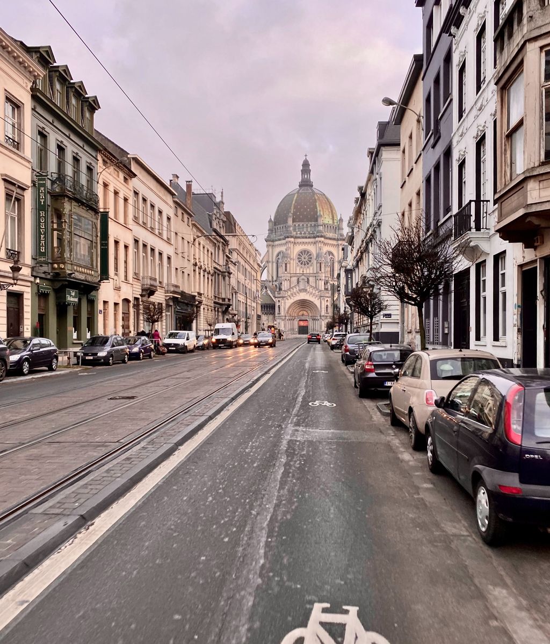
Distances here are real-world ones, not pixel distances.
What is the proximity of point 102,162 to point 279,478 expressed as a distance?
116ft

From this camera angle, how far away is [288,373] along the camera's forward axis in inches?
869

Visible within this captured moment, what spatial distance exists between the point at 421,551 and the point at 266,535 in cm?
126

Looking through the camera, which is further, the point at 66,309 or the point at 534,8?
the point at 66,309

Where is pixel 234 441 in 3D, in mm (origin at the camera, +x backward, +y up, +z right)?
(-8547, -1802, -614)

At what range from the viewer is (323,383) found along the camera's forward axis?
61.1 ft

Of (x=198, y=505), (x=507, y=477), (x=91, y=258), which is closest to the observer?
(x=507, y=477)

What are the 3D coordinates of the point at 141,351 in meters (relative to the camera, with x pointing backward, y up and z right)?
(-33.06, -1.75, -7.82)

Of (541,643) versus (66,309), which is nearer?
(541,643)

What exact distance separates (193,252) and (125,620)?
5972cm

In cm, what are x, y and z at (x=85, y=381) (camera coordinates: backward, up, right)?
(-1844, -196, -620)

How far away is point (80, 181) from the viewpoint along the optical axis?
112ft

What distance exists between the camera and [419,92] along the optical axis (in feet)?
89.7

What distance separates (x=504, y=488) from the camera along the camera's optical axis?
431 centimetres

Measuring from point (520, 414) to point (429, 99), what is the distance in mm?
23576

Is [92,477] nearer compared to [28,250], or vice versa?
[92,477]

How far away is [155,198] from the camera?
161ft

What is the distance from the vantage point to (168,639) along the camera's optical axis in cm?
313

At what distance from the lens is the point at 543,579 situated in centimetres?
394

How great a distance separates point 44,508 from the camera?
515 cm

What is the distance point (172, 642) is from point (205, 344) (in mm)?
47448

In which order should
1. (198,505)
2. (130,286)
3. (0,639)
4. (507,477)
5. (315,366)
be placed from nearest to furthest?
1. (0,639)
2. (507,477)
3. (198,505)
4. (315,366)
5. (130,286)

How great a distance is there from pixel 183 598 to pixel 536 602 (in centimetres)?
224
